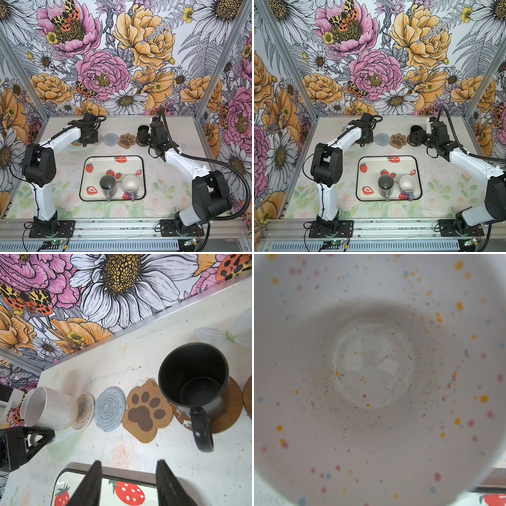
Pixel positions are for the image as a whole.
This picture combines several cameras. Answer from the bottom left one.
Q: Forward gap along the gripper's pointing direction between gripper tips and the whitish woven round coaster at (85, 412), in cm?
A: 28.0cm
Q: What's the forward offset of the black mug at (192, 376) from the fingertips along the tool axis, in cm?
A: 16.7cm
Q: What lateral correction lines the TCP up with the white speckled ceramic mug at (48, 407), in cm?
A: Left 17.3cm
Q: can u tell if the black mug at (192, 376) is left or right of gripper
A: Right
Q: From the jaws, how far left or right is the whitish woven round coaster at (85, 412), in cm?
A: Left 12.4cm
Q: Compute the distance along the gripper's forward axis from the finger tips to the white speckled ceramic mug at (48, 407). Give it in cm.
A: 20.0cm
